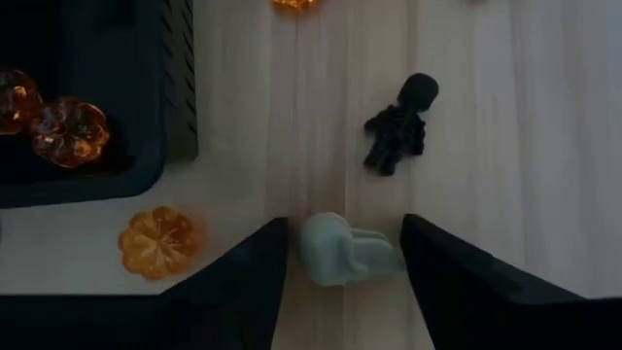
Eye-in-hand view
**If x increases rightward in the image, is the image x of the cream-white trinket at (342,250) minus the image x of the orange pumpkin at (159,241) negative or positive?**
positive

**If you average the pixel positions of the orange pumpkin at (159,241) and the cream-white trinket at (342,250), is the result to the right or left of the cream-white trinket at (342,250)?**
left

